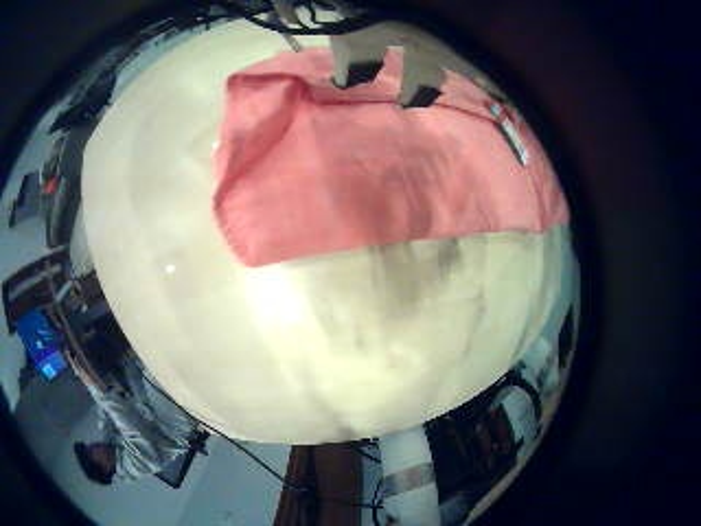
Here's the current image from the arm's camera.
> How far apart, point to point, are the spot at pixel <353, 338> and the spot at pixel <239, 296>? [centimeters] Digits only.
10.7
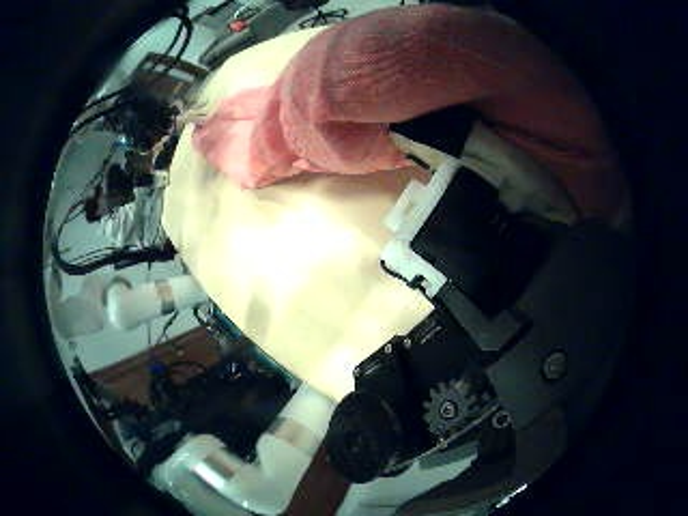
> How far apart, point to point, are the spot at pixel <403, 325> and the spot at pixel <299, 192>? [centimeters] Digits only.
23.2
